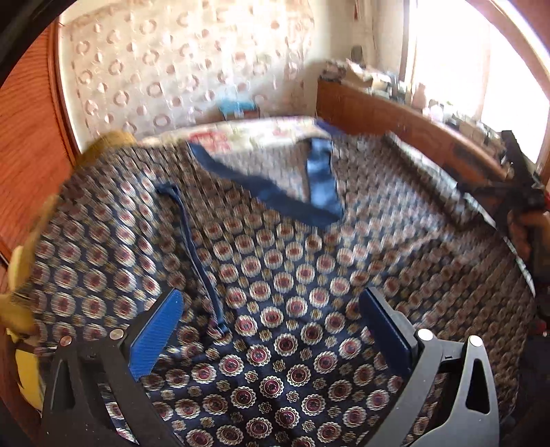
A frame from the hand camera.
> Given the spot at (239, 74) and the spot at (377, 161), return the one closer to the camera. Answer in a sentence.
Comparing the spot at (239, 74) and the spot at (377, 161), the smaller distance from the camera belongs to the spot at (377, 161).
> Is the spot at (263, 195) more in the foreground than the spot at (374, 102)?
yep
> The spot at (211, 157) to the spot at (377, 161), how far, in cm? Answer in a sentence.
The spot at (211, 157) and the spot at (377, 161) are 26.5 centimetres apart.
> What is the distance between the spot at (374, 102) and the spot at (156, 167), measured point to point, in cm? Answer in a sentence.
In the real scene, the spot at (374, 102) and the spot at (156, 167) are separated by 166.7 centimetres, point to point.
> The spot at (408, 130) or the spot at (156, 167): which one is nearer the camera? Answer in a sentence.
The nearer to the camera, of the spot at (408, 130) and the spot at (156, 167), is the spot at (156, 167).
